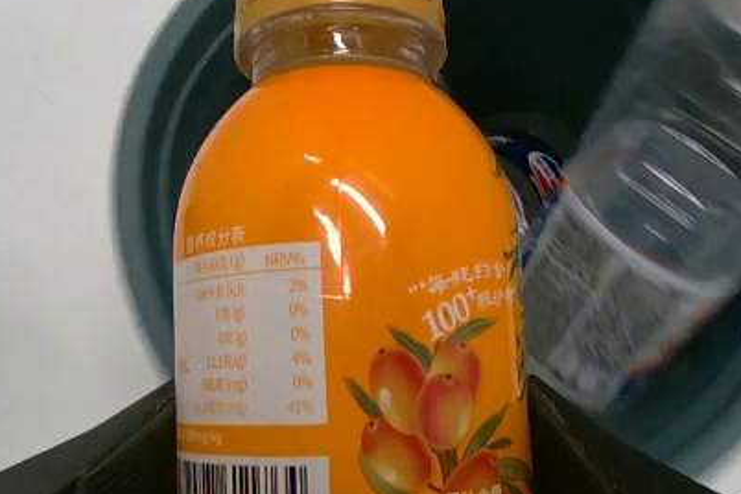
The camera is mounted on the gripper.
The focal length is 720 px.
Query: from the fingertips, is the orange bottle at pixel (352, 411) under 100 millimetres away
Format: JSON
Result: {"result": true}
